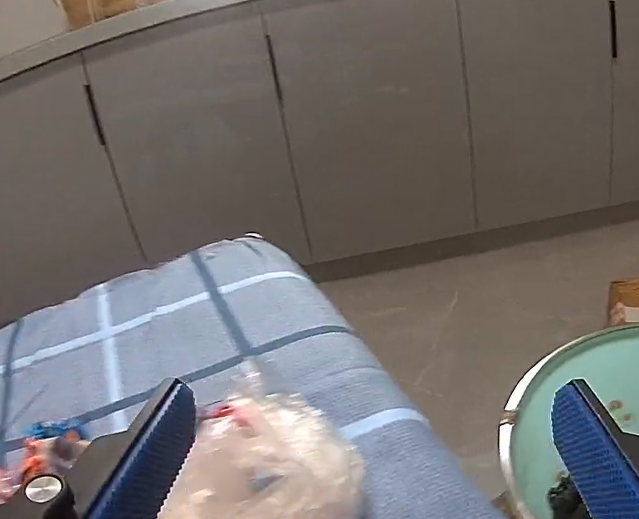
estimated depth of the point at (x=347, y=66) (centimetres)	106.3
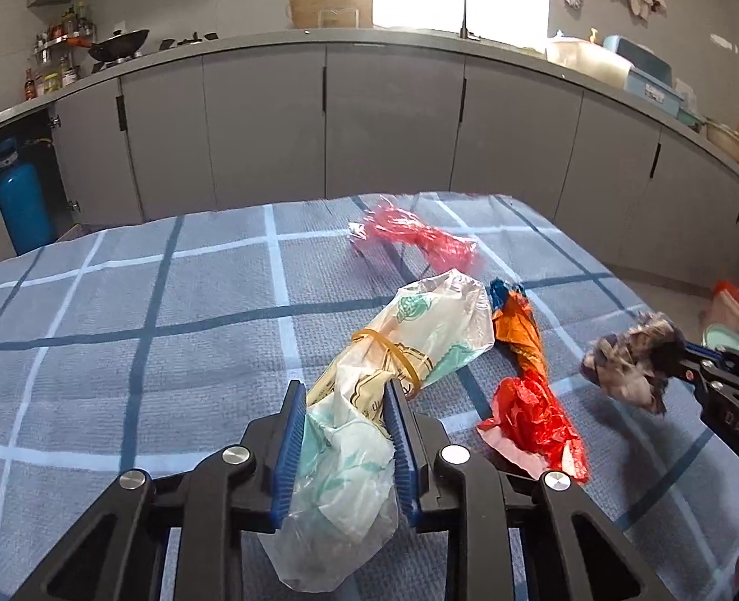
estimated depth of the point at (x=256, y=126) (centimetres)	100.7
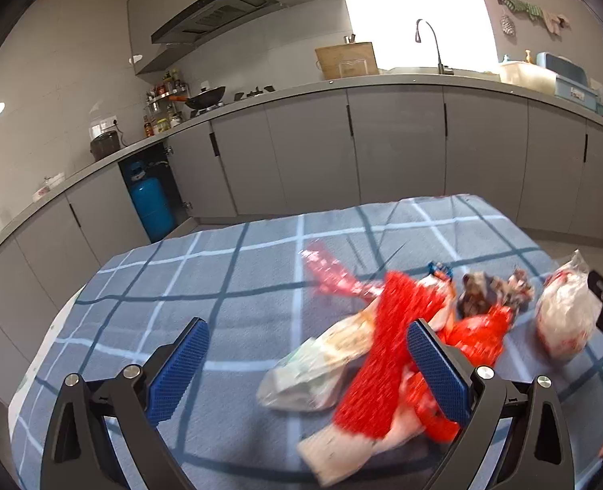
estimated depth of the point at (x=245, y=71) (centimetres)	151.9
